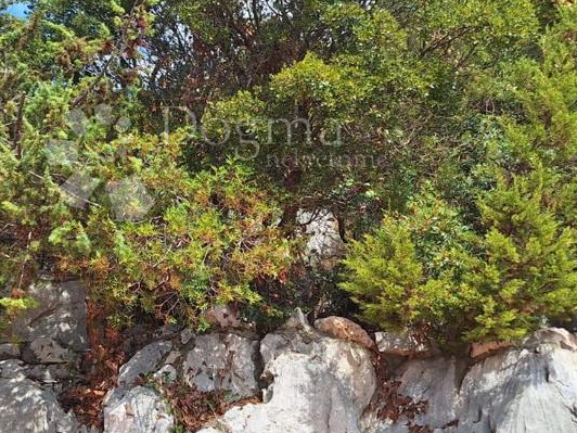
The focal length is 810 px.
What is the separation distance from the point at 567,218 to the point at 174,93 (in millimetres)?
5271

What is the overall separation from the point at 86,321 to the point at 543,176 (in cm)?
572

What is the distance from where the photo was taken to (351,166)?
9667 millimetres

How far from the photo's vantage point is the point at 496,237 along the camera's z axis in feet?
27.2

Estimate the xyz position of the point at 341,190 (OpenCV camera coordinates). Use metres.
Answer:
(0.62, -0.32, 9.78)

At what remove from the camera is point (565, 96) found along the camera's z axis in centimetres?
934

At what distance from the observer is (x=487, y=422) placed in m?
8.62

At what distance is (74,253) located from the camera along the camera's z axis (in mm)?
8036

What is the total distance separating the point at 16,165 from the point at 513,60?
6.28 metres

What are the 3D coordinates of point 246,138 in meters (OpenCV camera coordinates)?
(-0.51, -0.94, 9.58)

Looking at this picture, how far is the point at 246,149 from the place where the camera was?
31.5 feet

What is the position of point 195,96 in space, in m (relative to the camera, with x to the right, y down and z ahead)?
(-1.24, -1.60, 10.58)

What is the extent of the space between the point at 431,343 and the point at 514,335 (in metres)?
1.04

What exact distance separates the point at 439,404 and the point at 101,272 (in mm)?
3904

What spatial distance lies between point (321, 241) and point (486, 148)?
2756 millimetres

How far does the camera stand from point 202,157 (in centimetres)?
987

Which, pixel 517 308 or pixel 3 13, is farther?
pixel 3 13

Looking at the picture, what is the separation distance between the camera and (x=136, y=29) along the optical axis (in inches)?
342

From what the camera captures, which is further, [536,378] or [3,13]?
[3,13]

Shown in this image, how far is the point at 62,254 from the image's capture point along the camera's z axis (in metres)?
8.16
